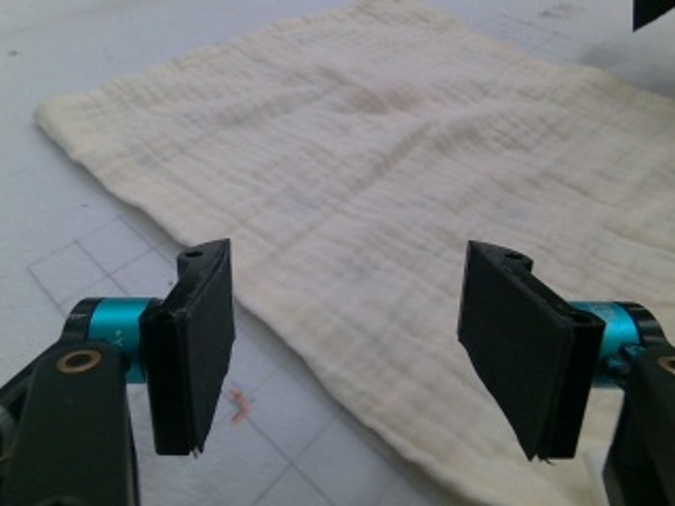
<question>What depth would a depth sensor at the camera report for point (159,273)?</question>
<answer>Approx. 17cm.</answer>
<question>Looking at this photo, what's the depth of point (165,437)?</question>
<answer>Approx. 7cm.</answer>
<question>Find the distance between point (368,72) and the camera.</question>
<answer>Approx. 29cm.</answer>
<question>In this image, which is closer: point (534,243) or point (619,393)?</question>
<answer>Point (619,393).</answer>
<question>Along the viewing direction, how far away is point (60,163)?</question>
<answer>Approx. 20cm.</answer>
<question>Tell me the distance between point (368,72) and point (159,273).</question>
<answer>Approx. 19cm.</answer>
